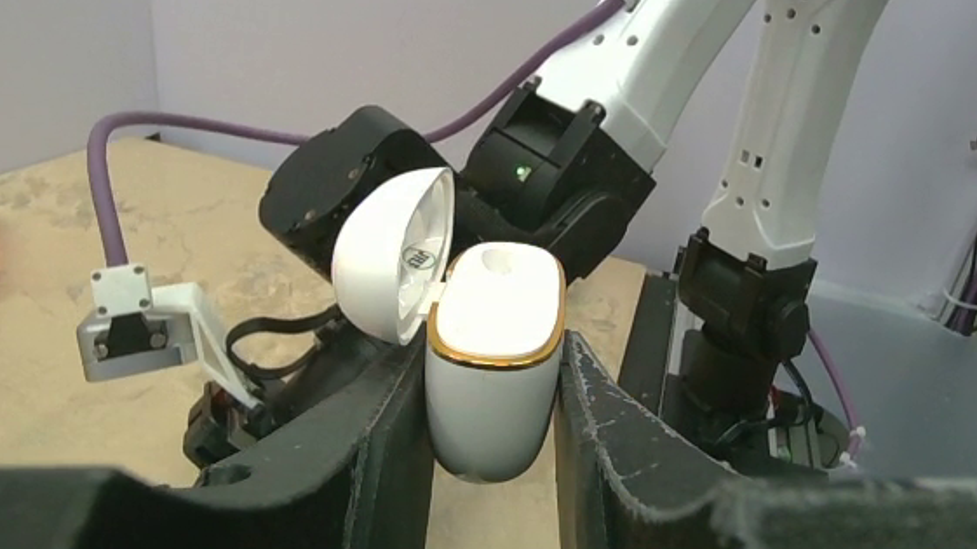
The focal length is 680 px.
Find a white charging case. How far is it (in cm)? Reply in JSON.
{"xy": [493, 312], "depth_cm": 11.6}
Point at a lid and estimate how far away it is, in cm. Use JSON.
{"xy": [392, 244], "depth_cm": 11.5}
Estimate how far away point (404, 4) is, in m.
0.778
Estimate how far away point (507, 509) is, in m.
0.424
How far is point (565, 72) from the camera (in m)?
0.319
